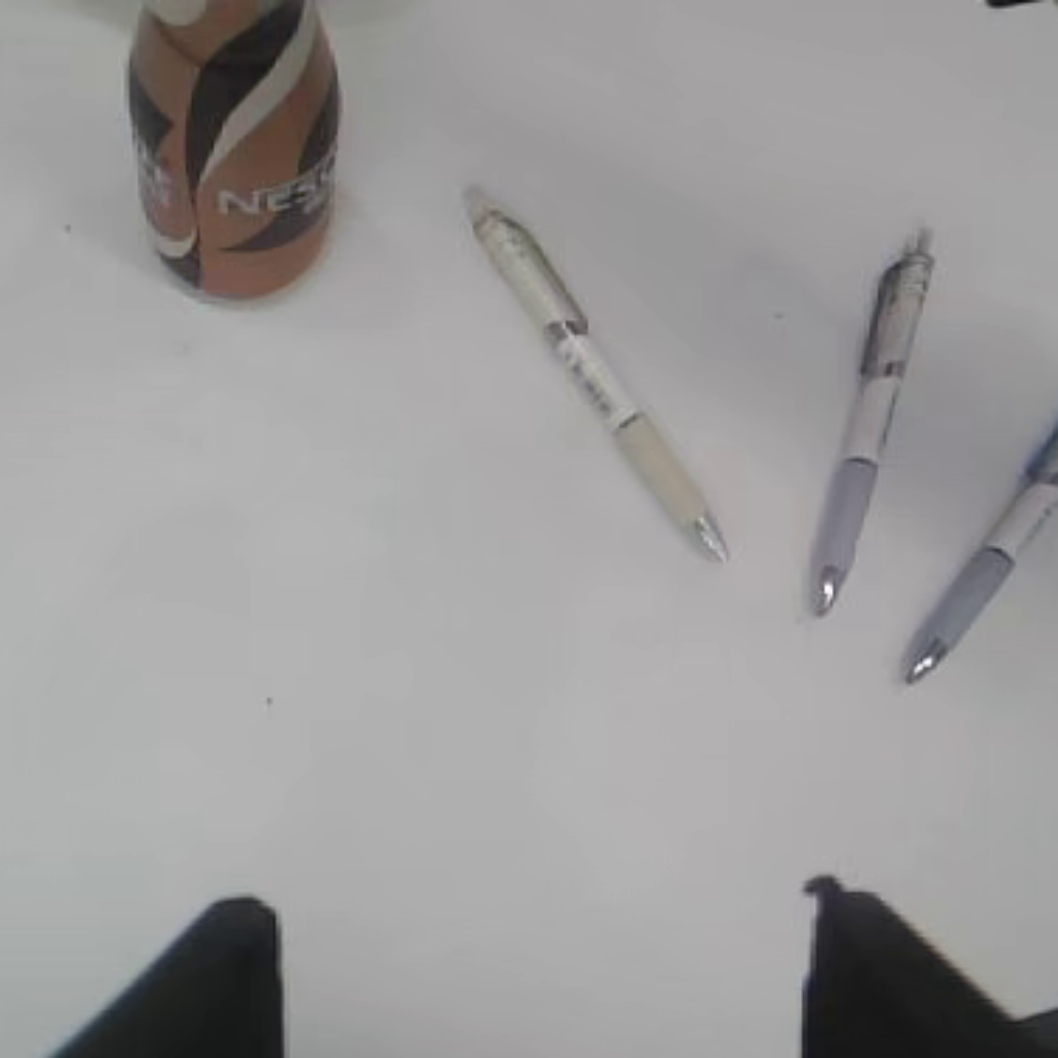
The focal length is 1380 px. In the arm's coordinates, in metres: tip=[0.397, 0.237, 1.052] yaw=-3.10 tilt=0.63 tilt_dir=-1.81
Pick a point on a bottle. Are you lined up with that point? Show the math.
Bottle: pixel (229, 77)
Spot straight below the gripper: (329, 969)
Gap right in the picture ≈ -0.040 m
Gap up in the picture ≈ 0.213 m
Picture right, in the arm's axes = (cos(yaw), sin(yaw)) = (cos(-3.10), sin(-3.10)) = (-0.999, -0.042)
Picture up, in the arm's axes = (-sin(yaw), cos(yaw)) = (0.042, -0.999)
Move = gap right * picture right + gap up * picture up = -0.040 * (-0.999, -0.042) + 0.213 * (0.042, -0.999) = (0.049, -0.211) m
Target = tip + move = (0.397, 0.237) + (0.049, -0.211) = (0.446, 0.026) m
Distance to move = sqrt(0.049^2 + (-0.211)^2) = 0.217 m
Lined up (within 0.02 m)? 0.217 >= 0.02, so no
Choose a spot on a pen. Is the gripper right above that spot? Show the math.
Pen: pixel (516, 254)
Spot straight below the gripper: (329, 969)
Gap right in the picture ≈ 0.051 m
Gap up in the picture ≈ 0.229 m
Picture right, in the arm's axes = (cos(yaw), sin(yaw)) = (cos(-3.10), sin(-3.10)) = (-0.999, -0.042)
Picture up, in the arm's axes = (-sin(yaw), cos(yaw)) = (0.042, -0.999)
Move = gap right * picture right + gap up * picture up = 0.051 * (-0.999, -0.042) + 0.229 * (0.042, -0.999) = (-0.041, -0.231) m
Target = tip + move = (0.397, 0.237) + (-0.041, -0.231) = (0.356, 0.006) m
Distance to move = sqrt((-0.041)^2 + (-0.231)^2) = 0.235 m
Lined up (within 0.02 m)? 0.235 >= 0.02, so no
